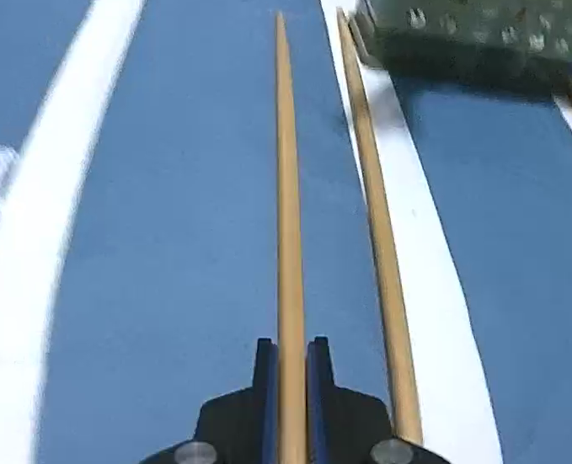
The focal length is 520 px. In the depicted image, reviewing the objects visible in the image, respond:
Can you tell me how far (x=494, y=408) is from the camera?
0.142 metres

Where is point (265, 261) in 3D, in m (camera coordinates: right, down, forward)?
(-0.007, 0.009, 0.166)

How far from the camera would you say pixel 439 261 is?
17.6 centimetres

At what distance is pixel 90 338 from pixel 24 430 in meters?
0.034

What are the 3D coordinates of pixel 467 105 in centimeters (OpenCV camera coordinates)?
(9.1, -6.3, 24.2)

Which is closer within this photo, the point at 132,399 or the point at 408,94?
the point at 132,399

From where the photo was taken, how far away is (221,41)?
245 millimetres

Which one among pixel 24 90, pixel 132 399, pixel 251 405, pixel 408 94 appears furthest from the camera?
pixel 408 94

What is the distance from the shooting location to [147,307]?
0.489ft

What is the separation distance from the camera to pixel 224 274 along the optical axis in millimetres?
160

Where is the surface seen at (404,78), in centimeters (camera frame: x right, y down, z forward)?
(6.0, -7.7, 24.8)

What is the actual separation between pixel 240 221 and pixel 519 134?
150mm

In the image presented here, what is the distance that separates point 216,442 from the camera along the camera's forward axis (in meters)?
0.084

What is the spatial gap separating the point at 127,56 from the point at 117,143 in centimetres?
6.3

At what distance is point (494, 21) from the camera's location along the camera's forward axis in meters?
0.229

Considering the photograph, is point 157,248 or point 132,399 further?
point 157,248

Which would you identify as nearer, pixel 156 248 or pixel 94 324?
pixel 94 324

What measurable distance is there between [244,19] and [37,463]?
233 millimetres

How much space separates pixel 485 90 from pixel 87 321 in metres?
0.223

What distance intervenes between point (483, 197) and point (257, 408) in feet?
0.480

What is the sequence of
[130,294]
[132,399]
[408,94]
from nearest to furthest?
[132,399] < [130,294] < [408,94]

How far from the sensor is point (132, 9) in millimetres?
258

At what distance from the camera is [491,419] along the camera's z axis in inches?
5.50
